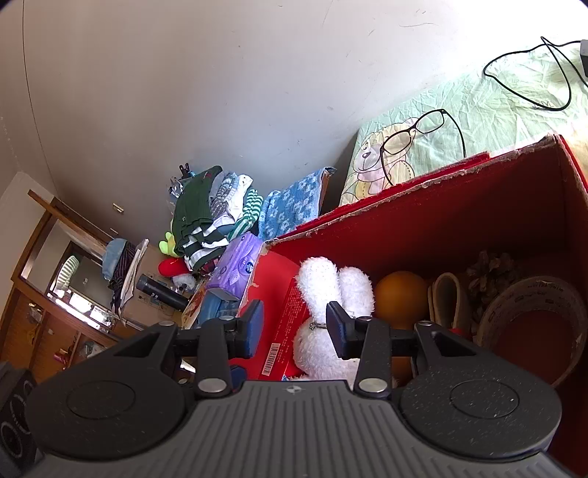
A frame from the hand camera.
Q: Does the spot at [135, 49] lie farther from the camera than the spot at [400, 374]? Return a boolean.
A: true
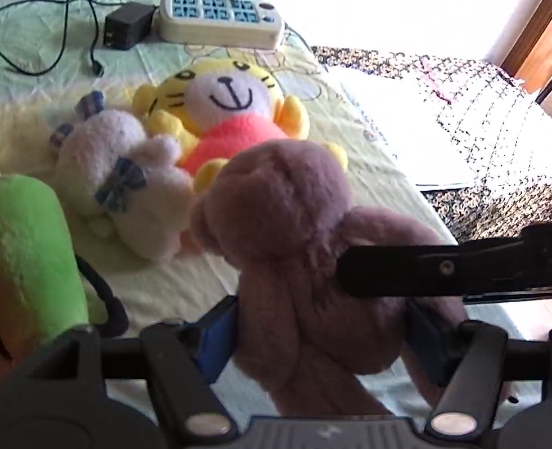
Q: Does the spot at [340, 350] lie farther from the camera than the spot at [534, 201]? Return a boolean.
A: false
